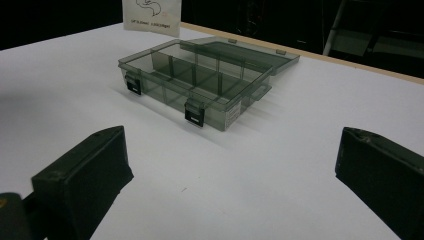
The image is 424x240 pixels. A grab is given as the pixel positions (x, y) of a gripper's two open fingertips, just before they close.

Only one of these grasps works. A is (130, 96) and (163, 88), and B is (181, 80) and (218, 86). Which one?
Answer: A

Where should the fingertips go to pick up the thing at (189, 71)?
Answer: [[221, 97], [272, 116]]

